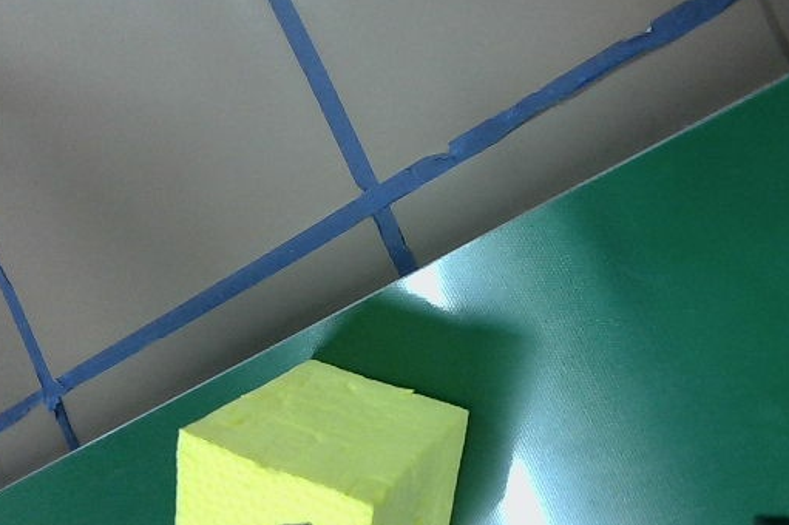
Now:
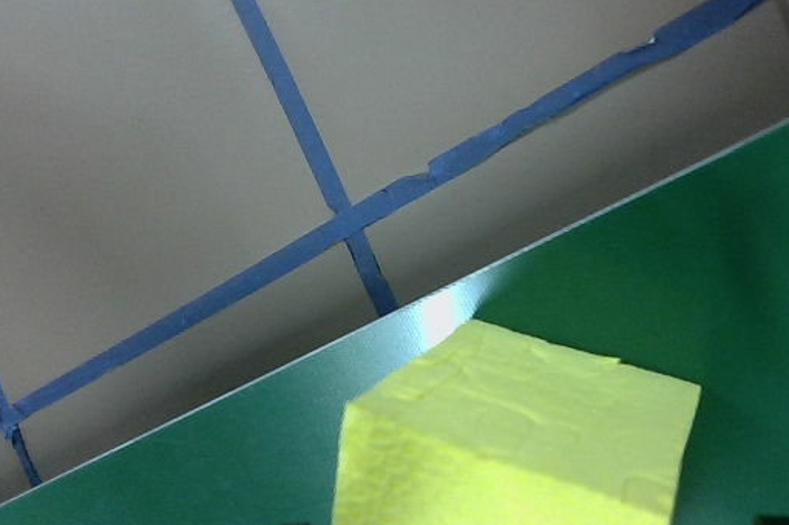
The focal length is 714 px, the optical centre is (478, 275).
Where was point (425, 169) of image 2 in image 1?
[446, 149]
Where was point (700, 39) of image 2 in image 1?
[691, 28]
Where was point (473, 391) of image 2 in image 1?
moved
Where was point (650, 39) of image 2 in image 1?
[647, 28]
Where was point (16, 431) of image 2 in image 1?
[59, 404]
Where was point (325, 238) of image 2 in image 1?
[353, 214]
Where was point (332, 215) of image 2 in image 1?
[361, 193]
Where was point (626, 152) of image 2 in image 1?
[627, 129]
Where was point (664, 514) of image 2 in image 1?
moved
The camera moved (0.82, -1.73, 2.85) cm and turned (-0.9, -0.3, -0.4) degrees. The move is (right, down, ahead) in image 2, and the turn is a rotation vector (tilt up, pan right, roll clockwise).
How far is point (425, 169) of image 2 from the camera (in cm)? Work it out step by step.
In image 1: (446, 149)
Lens distortion: small
With the camera's turn undone = (446, 149) rotated by (0.9, 0.3, 0.4) degrees = (451, 137)
Disparity in y = 137 - 169 = -32 px
Pixels from centre = 137 - 275 = -138 px
Depth = (focal length · move down - pixels from centre · move ahead) / disparity = (714 · (-1.73) - (-138) · 2.85) / (-32) = (-1235.22 - (-393.3)) / (-32) = -841.92 / (-32) = 26.3 cm
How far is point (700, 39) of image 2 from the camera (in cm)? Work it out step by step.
In image 1: (691, 28)
Lens distortion: small
With the camera's turn undone = (691, 28) rotated by (0.9, 0.3, 0.4) degrees = (698, 16)
Disparity in y = 16 - 39 = -23 px
Pixels from centre = 16 - 275 = -259 px
Depth = (focal length · move down - pixels from centre · move ahead) / disparity = (714 · (-1.73) - (-259) · 2.85) / (-23) = (-1235.22 - (-738.15)) / (-23) = -497.07 / (-23) = 21.6 cm
